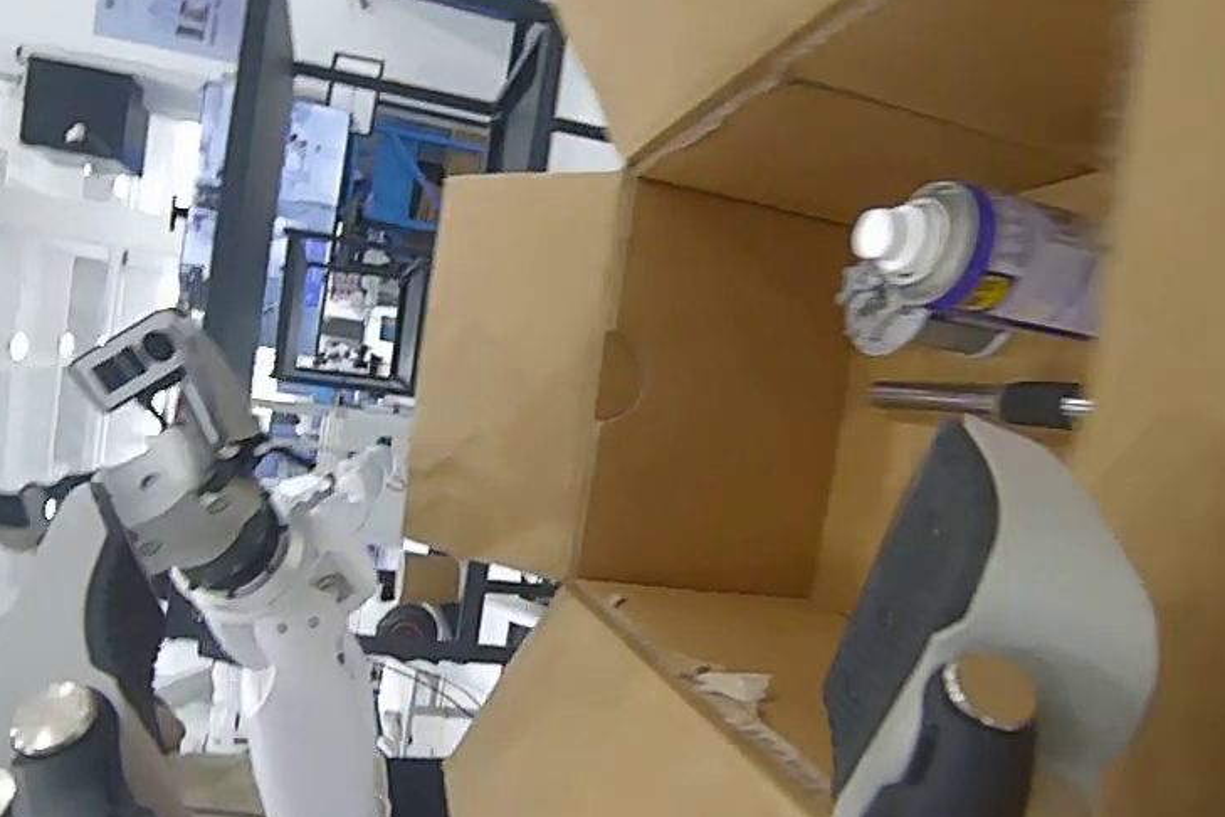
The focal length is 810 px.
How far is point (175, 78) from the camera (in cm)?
360.4
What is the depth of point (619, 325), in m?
0.455
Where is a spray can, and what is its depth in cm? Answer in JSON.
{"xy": [953, 249], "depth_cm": 28.0}
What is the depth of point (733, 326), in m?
0.468
